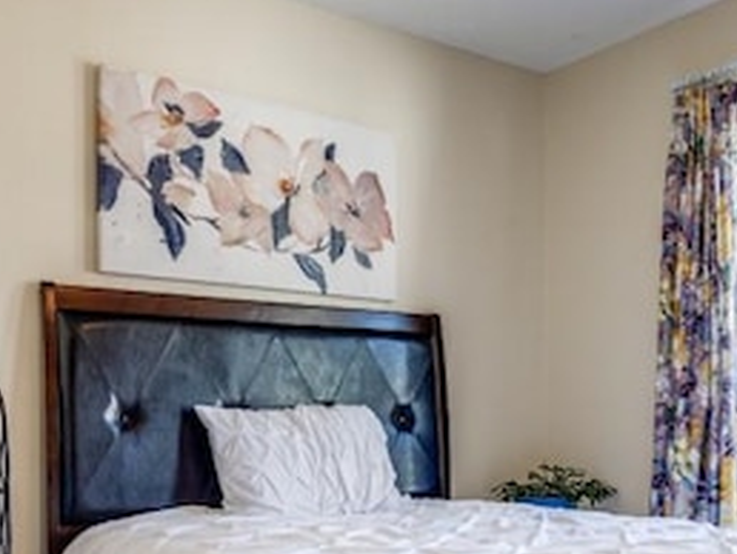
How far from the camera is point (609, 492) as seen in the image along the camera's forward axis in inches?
146

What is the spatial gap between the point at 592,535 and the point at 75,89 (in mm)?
2146

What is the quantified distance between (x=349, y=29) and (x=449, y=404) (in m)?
1.57

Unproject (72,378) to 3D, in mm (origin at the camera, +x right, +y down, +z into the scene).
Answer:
(-927, 327, 2824)

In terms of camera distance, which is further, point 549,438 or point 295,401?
point 549,438

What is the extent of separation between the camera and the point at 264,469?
2818 millimetres

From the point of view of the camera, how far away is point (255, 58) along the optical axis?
3.51m

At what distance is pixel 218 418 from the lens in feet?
9.64

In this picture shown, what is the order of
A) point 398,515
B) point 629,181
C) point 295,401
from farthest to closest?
point 629,181
point 295,401
point 398,515

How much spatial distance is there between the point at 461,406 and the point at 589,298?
750 millimetres

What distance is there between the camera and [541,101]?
441 cm

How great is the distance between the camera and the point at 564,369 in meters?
4.08

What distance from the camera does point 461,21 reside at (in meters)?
3.87

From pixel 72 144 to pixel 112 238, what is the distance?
1.07ft

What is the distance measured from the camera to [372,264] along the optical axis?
363cm

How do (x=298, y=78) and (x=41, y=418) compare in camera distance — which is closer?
(x=41, y=418)

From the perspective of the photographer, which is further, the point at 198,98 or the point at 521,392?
the point at 521,392

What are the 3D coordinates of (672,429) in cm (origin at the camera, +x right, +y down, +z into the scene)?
(116, 59, 340)

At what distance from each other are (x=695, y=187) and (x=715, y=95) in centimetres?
34

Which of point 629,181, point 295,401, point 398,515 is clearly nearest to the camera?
point 398,515

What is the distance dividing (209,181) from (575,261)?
1735mm

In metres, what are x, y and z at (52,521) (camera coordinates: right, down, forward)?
(-0.97, 0.75, 2.69)

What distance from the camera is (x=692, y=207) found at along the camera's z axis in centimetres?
350
